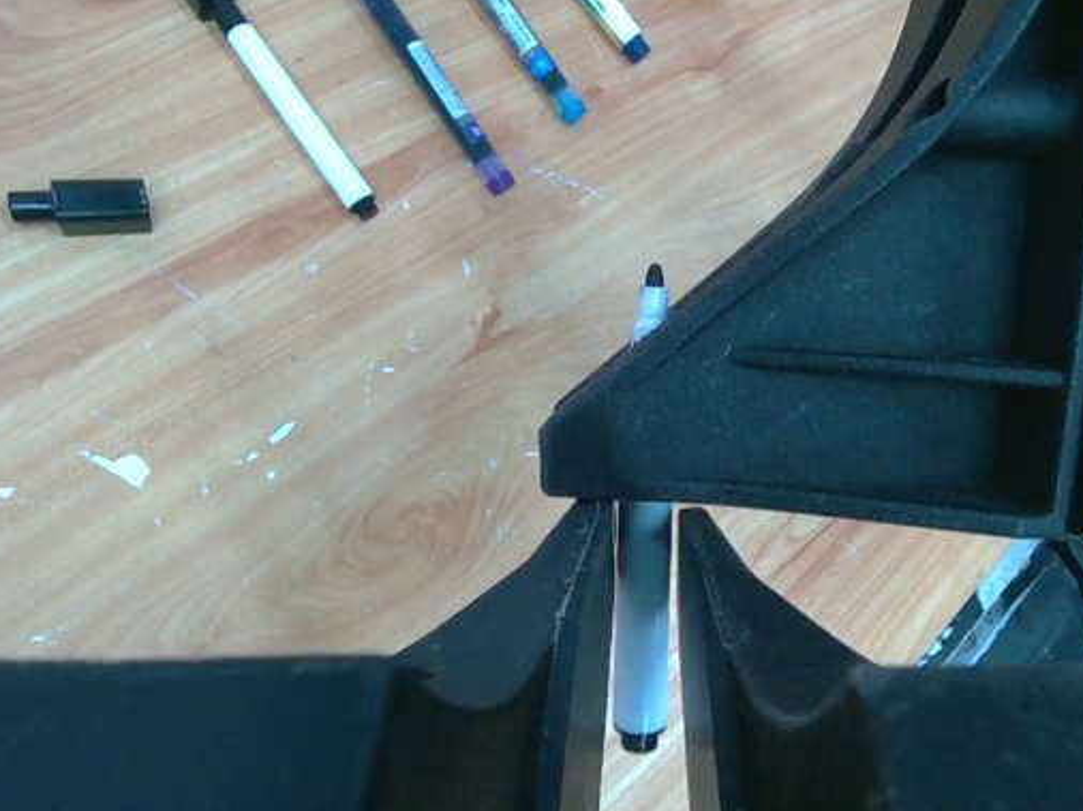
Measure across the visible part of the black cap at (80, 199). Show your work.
Real size ≈ 1.5 cm
Edge pixels: (80, 180), (80, 234)
Apparent size = 234 − 180 = 54 px
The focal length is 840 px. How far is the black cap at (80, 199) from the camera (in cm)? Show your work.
Distance = focal length × real size / apparent size = 840 × 1.5 / 54 = 23.3 cm
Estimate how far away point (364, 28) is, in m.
0.29
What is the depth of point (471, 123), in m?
0.29
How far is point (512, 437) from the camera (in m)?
0.28
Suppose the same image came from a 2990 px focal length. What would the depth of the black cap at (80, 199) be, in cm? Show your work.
Distance = focal length × real size / apparent size = 2990 × 1.5 / 54 = 83.1 cm
